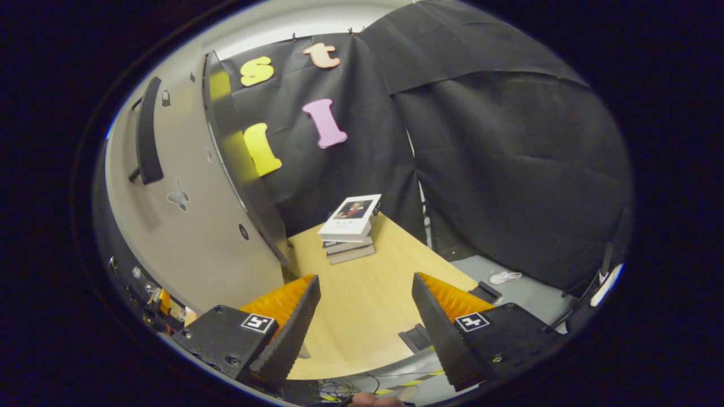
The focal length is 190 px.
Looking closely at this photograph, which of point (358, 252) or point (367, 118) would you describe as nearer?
point (358, 252)

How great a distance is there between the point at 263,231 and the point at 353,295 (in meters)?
0.275

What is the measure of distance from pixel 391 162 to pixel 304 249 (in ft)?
2.049

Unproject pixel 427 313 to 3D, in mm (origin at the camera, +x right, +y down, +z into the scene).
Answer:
(42, 79, 95)

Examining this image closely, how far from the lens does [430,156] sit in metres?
0.839

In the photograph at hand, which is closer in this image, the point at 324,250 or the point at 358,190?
the point at 324,250

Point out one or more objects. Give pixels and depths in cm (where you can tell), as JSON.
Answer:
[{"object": "tabletop", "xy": [367, 299], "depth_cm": 37.7}, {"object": "cabinet door", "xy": [186, 215]}]

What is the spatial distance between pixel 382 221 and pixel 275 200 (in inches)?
18.44

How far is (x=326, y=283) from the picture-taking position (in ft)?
1.487

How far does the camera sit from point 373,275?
446 mm

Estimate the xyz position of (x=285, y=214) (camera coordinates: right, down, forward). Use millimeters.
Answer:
(-347, 33, 756)

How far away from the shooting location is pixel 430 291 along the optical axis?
0.105m

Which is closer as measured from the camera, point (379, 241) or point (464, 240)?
point (379, 241)

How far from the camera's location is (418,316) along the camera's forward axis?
0.991 ft

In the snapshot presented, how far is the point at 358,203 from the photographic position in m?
0.623

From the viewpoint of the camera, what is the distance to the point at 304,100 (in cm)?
69.7

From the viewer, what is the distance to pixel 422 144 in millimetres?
839

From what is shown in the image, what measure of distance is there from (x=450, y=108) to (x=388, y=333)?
0.900m
